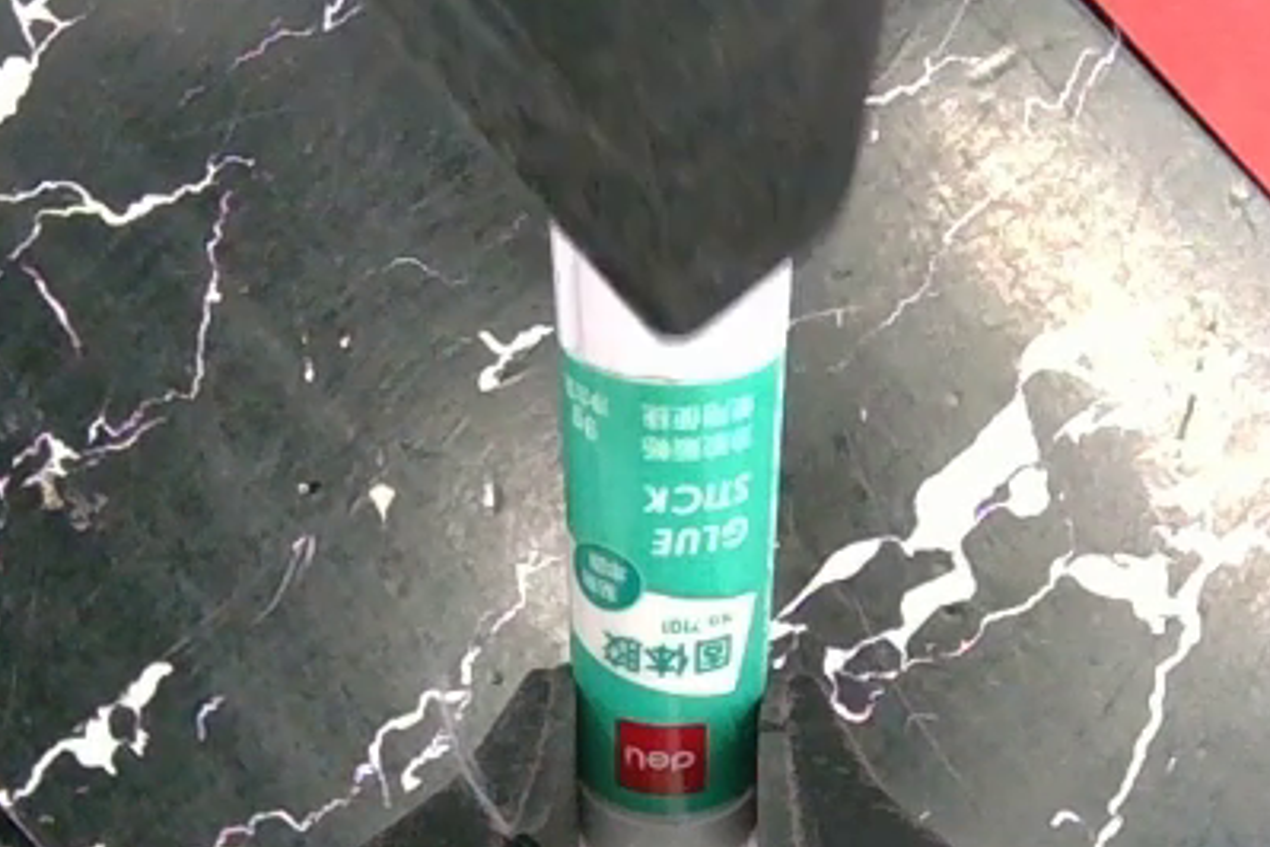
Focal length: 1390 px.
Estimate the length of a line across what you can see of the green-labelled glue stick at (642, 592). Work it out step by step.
Actual span ~ 1.8 cm
Edge pixels: (571, 592), (771, 592)
Apparent span = 771 - 571 = 200 px
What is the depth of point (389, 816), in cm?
25.4
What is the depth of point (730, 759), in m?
0.135
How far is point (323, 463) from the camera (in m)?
0.245
